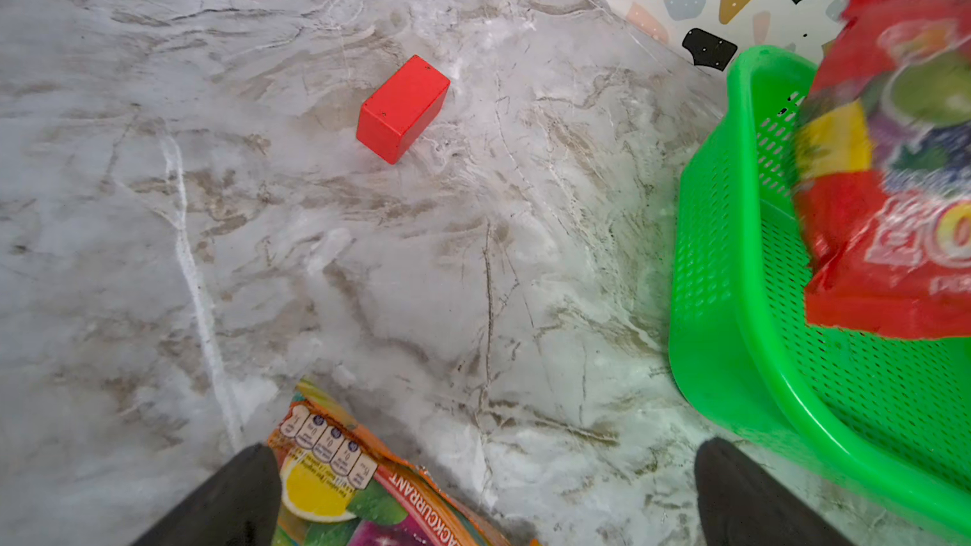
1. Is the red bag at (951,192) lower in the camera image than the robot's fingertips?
No.
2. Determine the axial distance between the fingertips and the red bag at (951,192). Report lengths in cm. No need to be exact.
It's 10 centimetres.
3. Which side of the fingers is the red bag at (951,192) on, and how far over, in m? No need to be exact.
About 0.19 metres to the right.
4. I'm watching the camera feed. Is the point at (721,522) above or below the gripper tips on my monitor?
In the photo, the point at (721,522) is below the gripper tips.
